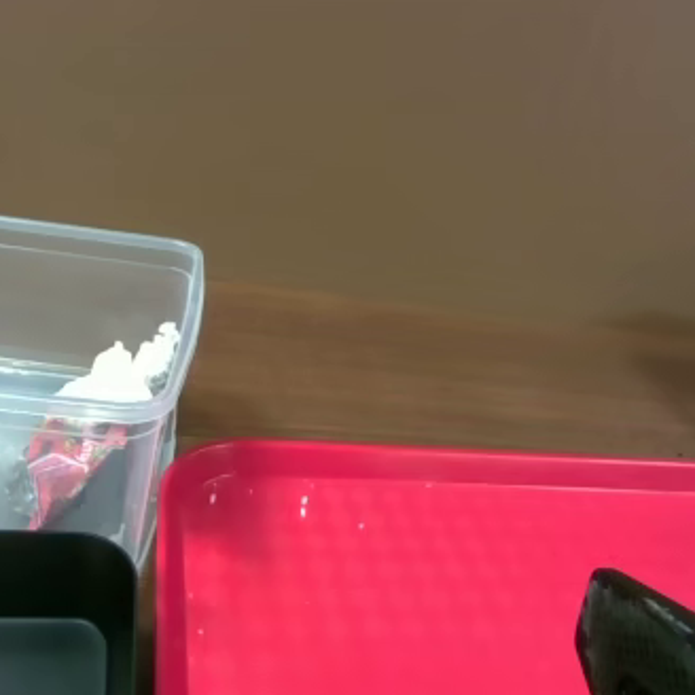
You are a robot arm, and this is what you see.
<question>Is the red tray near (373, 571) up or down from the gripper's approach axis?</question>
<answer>down</answer>
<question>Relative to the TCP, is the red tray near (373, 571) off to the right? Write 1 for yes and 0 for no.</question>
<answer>1</answer>
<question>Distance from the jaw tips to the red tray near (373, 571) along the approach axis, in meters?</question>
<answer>0.186</answer>
